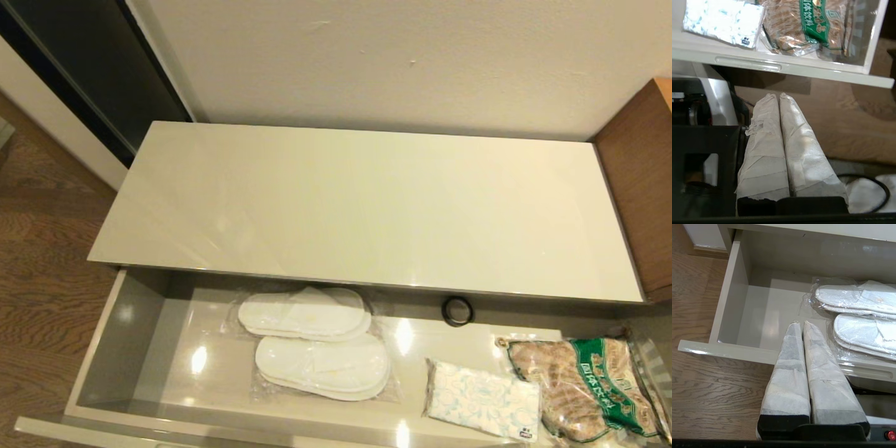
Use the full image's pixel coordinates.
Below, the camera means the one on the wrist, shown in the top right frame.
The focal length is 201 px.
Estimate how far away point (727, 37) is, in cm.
50.3
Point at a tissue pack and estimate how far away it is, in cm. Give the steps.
Position in the image: (722, 18)
Opposite edges: (685, 11), (760, 27)
Apparent span = sqrt((760 - 685)^2 + (27 - 11)^2) = 77 px
Physical span: about 18.7 cm
Distance from the camera = focal length * physical span / apparent span = 201 * 18.7 / 77 = 48.8 cm
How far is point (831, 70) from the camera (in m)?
0.369
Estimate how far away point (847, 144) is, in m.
1.055
